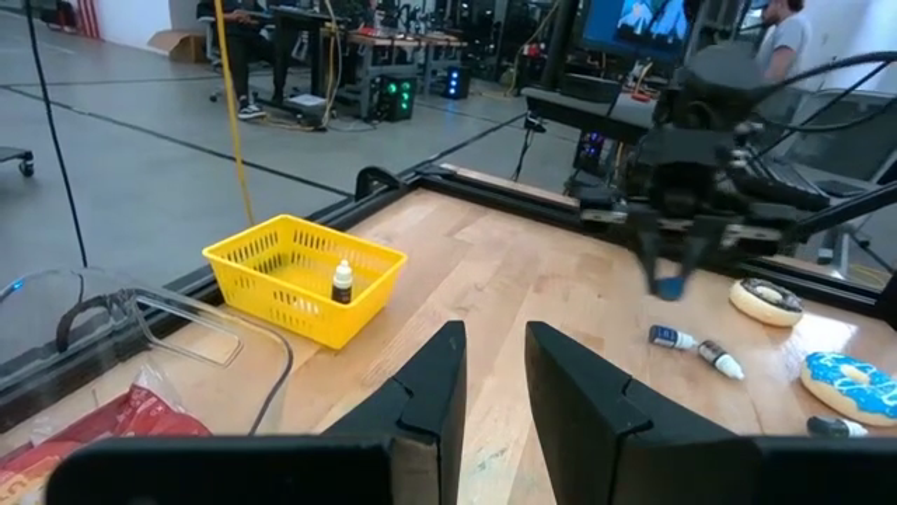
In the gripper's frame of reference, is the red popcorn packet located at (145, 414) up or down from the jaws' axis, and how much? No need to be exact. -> 12 centimetres down
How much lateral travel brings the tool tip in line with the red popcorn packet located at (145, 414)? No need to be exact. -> 19 centimetres to the left
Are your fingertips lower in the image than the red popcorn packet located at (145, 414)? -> No
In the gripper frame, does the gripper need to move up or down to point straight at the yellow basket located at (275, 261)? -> Down
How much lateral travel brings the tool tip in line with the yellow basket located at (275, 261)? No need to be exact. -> 20 centimetres to the left
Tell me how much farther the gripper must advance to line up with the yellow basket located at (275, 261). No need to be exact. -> Roughly 35 centimetres
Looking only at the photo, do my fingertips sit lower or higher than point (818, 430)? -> Higher
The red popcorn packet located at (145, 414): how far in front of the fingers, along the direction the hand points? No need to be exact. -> Roughly 12 centimetres
